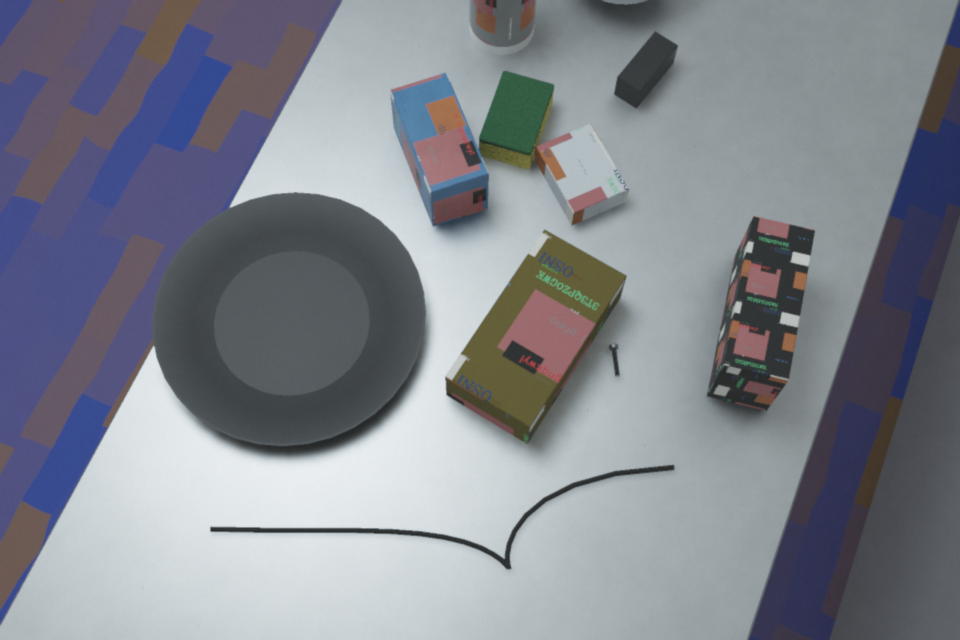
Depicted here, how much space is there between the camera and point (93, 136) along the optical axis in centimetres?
209.8

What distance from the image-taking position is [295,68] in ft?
7.052

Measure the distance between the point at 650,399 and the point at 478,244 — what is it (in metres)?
0.233

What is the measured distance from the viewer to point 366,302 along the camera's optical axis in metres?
1.250

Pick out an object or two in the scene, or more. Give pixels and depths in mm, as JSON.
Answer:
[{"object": "plate", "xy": [288, 319], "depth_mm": 1243}]

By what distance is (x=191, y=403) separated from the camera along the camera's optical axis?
46.88 inches

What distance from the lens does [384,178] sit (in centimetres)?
130.6

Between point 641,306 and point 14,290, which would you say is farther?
point 14,290

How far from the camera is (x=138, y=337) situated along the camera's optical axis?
1.968 metres

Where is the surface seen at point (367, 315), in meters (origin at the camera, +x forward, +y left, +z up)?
(1.245, 0.110, 0.004)

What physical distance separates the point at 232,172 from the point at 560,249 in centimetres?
100.1

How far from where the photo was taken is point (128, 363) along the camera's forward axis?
76.84 inches

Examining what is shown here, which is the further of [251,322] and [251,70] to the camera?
[251,70]

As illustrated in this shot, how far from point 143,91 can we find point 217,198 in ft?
0.801

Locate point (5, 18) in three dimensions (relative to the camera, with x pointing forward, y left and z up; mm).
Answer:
(2181, 816, 518)

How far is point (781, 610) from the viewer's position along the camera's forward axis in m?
1.822

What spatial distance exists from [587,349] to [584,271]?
81 millimetres

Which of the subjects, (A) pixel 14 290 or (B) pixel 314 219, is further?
(A) pixel 14 290
